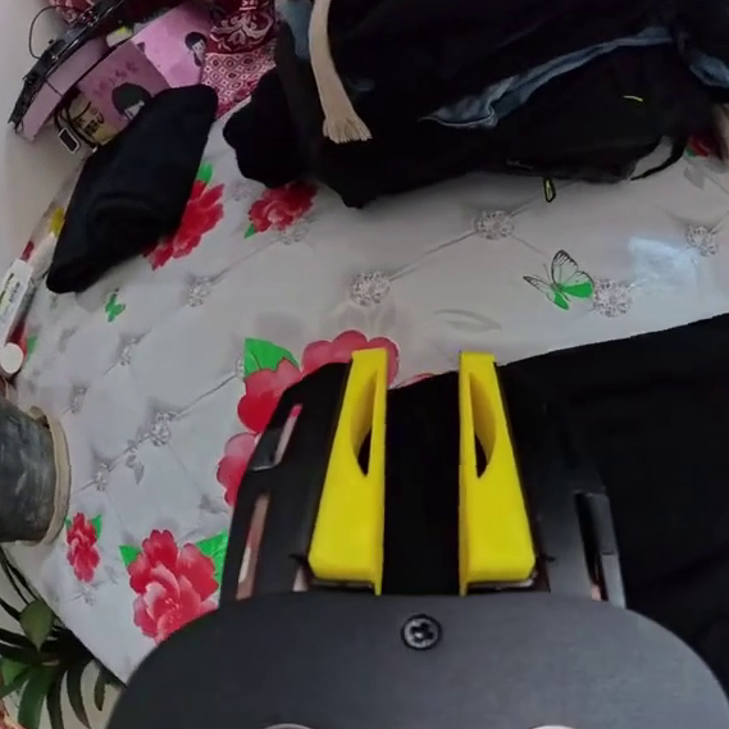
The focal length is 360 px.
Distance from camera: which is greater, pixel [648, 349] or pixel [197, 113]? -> pixel [197, 113]
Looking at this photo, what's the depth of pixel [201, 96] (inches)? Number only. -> 21.5
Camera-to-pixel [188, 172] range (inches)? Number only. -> 20.4
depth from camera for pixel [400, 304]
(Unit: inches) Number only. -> 13.2
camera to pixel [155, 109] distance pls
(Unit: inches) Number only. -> 19.8
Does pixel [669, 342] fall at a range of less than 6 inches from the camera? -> no
